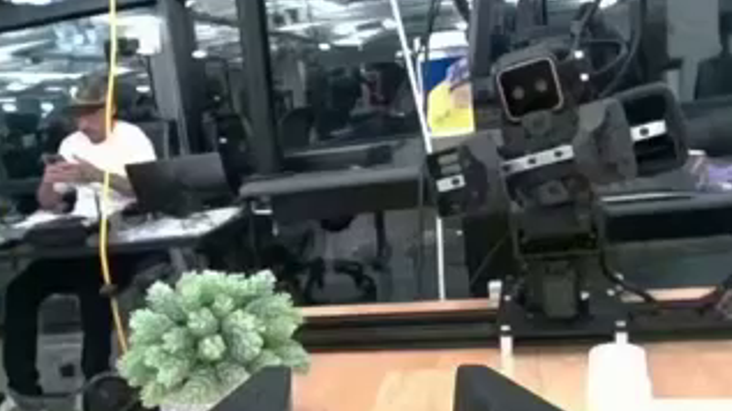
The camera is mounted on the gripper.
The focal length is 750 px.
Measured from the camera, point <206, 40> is 3.5 m away.
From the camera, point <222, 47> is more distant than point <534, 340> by 2.8 m.
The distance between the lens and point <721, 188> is 1.1 m.
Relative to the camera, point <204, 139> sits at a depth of 3.4 m.
